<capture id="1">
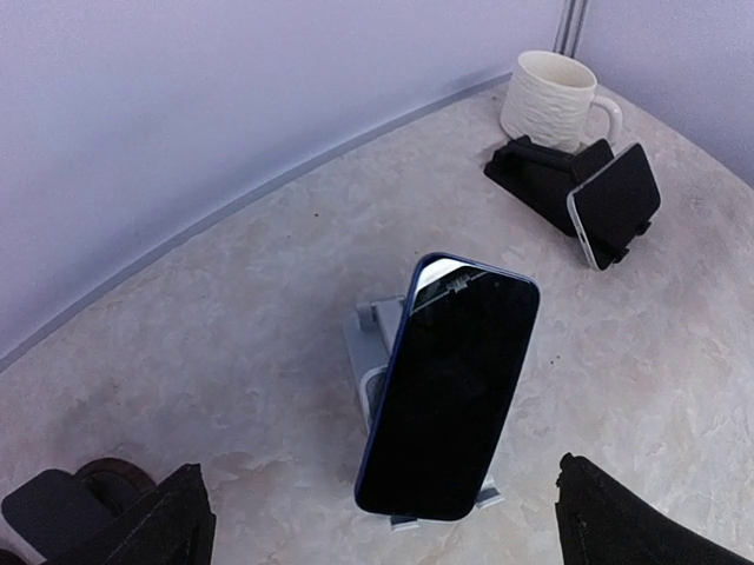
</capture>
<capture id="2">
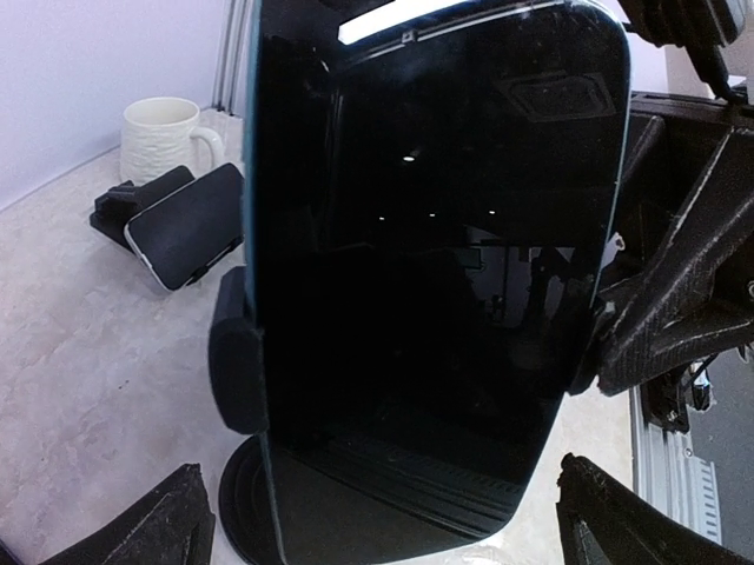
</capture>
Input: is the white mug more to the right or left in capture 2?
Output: left
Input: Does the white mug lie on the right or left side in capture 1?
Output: right
